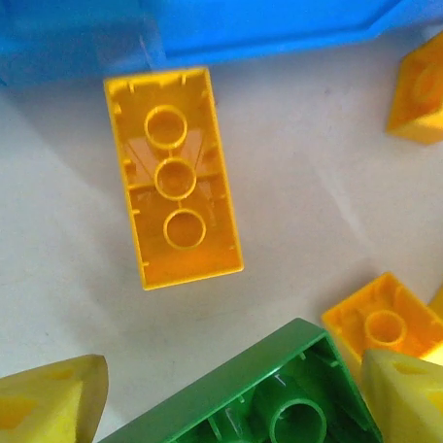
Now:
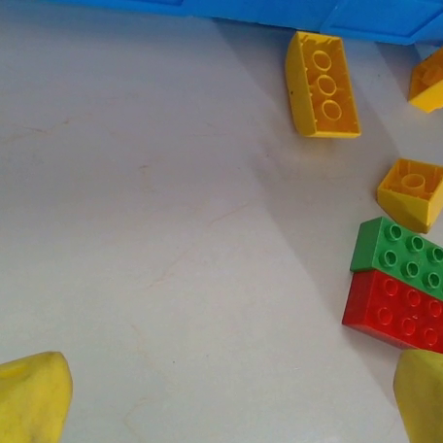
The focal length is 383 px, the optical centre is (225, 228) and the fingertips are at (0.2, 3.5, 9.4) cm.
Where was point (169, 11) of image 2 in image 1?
out of view
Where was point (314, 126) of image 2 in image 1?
[142, 276]
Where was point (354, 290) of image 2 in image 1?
out of view
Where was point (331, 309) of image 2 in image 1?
out of view
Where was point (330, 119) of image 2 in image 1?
[182, 251]
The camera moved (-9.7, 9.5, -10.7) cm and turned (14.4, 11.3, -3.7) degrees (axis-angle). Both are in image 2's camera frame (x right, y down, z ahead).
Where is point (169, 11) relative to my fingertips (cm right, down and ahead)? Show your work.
Match in image 1: out of view, so can't triangulate
Estimated depth ≈ 19.3 cm
Right of the camera ≈ -2.9 cm
Down from the camera ≈ -11.1 cm
From the fingertips = (right, down, depth) − fingertips = (-2.9, -11.1, 19.3) − (0.2, 3.5, 9.4) = (-3.1, -14.6, 9.9) cm
Between the fingers? no
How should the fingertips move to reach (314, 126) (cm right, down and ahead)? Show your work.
Match in image 1: (142, 276)
Lens distortion: small
Corrected for the turn = (142, 276) rotated by (-14.4, -11.3, 3.7) degrees = (42, 378)
Disparity in x = 42 − 314 = -272 px
Pixels from centre = 42 − 225 = -183 px
Depth = (focal length × move right − pixels from centre × move ahead) ÷ disparity = (383 × (-9.7) − (-183) × (-10.7)) ÷ (-272) = (-3715.1 − 1958.1) ÷ (-272) = -5673.2 ÷ (-272) = 20.9 cm
Right of the camera = (x − centre x) × depth ÷ focal length = (314 − 225) × 20.9 ÷ 383 = 4.9 cm
Down from the camera = (y − centre y) × depth ÷ focal length = (126 − 228) × 20.9 ÷ 383 = -5.6 cm
From the fingertips = (right, down, depth) − fingertips = (4.9, -5.6, 20.9) − (0.2, 3.5, 9.4) = (4.7, -9.1, 11.5) cm
Between the fingers? no
